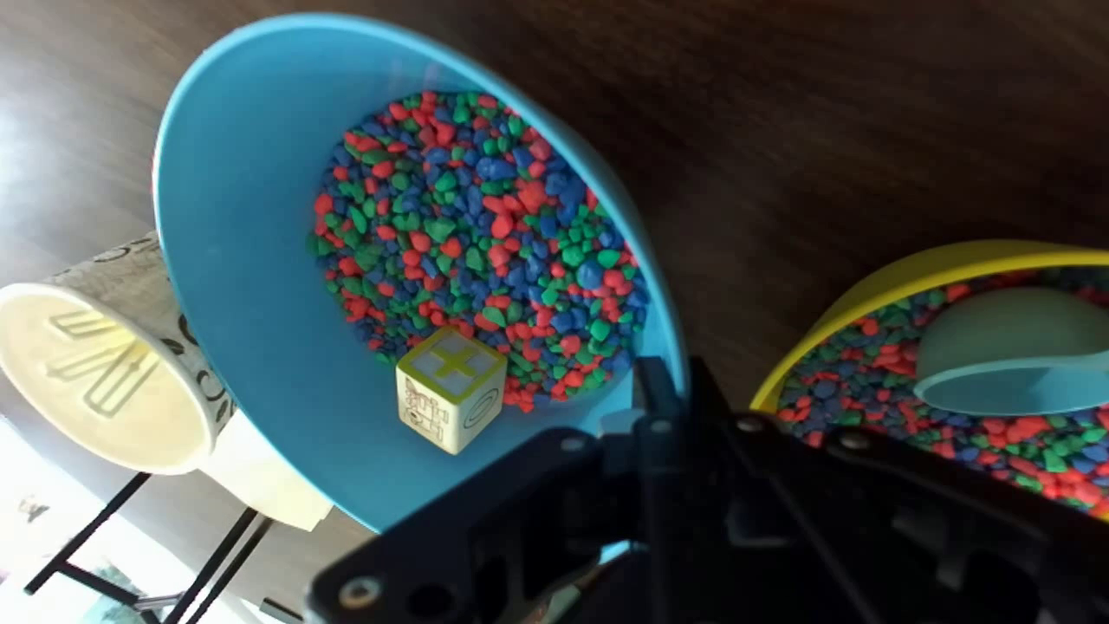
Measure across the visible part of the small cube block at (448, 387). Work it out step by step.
True span ~ 4.2 cm
Endpoints: (417, 432), (479, 343)
Apparent span = sqrt((479 - 417)**2 + (432 - 343)**2) = 108 px
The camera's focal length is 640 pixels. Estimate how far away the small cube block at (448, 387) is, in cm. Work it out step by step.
Depth = focal length * true span / apparent span = 640 * 4.2 / 108 = 24.9 cm
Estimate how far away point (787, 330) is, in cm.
27.6
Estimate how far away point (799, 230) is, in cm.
24.9
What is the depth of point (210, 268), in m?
0.21
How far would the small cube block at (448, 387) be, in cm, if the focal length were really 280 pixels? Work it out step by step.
Depth = focal length * true span / apparent span = 280 * 4.2 / 108 = 10.9 cm
